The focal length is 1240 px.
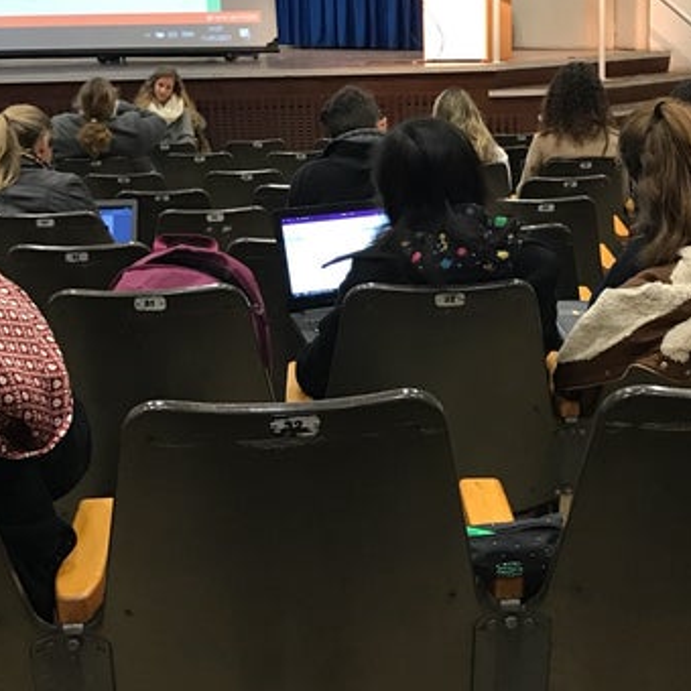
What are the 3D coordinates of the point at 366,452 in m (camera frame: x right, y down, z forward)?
(0.02, 0.12, 1.40)

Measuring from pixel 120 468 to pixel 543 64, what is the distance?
8.01 meters

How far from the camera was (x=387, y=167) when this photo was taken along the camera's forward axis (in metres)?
2.56

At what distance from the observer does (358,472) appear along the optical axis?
4.62 ft

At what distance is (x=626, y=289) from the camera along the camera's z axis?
2123 mm

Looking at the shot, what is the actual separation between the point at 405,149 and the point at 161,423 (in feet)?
4.17

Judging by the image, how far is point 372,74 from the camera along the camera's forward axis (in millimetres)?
8627

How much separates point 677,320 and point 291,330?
1.66 meters

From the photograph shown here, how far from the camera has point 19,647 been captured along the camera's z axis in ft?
5.08

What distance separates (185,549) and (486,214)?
1.37 metres

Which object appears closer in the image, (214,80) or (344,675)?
(344,675)

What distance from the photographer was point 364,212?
3396 mm

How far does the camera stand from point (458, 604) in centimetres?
152

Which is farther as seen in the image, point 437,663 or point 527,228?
point 527,228

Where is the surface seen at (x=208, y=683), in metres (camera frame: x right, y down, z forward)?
(-0.16, 0.39, 1.49)

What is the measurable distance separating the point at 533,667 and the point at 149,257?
1.53 m

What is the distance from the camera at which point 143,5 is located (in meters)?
8.57

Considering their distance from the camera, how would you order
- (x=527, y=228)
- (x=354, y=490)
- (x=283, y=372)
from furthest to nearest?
1. (x=283, y=372)
2. (x=527, y=228)
3. (x=354, y=490)

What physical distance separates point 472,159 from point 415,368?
1.67ft

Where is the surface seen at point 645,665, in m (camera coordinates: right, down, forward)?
(0.36, 0.38, 1.50)

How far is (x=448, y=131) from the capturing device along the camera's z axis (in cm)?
256

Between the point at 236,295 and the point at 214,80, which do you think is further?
the point at 214,80

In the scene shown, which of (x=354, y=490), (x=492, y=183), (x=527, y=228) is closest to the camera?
(x=354, y=490)
